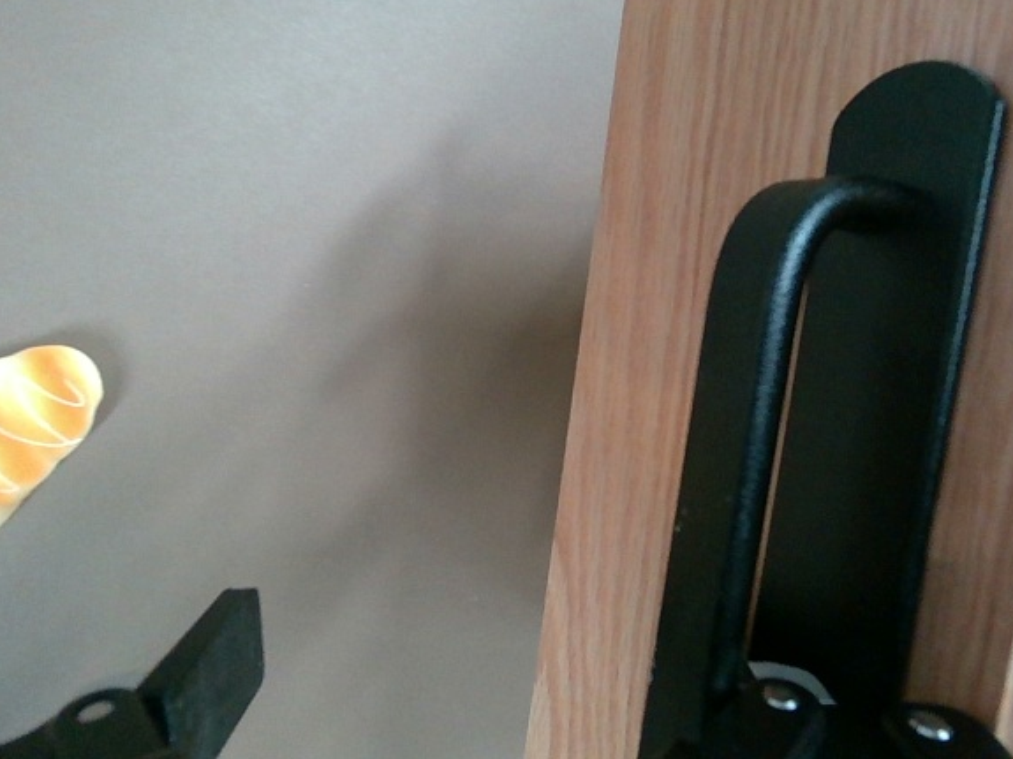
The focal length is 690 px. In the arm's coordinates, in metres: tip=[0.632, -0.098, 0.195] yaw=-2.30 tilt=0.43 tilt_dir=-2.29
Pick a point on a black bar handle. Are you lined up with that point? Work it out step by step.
Black bar handle: at (742, 441)
Spot straight below the gripper: (316, 395)
Offset right in the picture: about 0.021 m
Offset up in the picture: about 0.047 m (as if seen from straight overhead; perspective puts the point's pixel below the landing spot)
Picture right, in the arm's axes = (cos(yaw), sin(yaw)) = (cos(-2.30), sin(-2.30)) = (-0.666, -0.746)
Picture up, in the arm's axes = (-sin(yaw), cos(yaw)) = (0.746, -0.666)
Move = offset right * picture right + offset up * picture up = 0.021 * (-0.666, -0.746) + 0.047 * (0.746, -0.666) = (0.021, -0.047) m
Target = tip + move = (0.632, -0.098) + (0.021, -0.047) = (0.653, -0.145) m
Distance to move = sqrt(0.021^2 + (-0.047)^2) = 0.051 m
Lined up (within 0.02 m)? 0.051 >= 0.02, so no
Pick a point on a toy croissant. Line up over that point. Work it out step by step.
Toy croissant: at (0, 441)
Spot straight below the gripper: (316, 395)
Offset right in the picture: about -0.125 m
Offset up in the picture: about 0.001 m
Picture right, in the arm's axes = (cos(yaw), sin(yaw)) = (cos(-2.30), sin(-2.30)) = (-0.666, -0.746)
Picture up, in the arm's axes = (-sin(yaw), cos(yaw)) = (0.746, -0.666)
Move = offset right * picture right + offset up * picture up = -0.125 * (-0.666, -0.746) + 0.001 * (0.746, -0.666) = (0.084, 0.093) m
Target = tip + move = (0.632, -0.098) + (0.084, 0.093) = (0.716, -0.005) m
Distance to move = sqrt(0.084^2 + 0.093^2) = 0.125 m
Lined up before the move (within 0.02 m)? 0.125 >= 0.02, so no
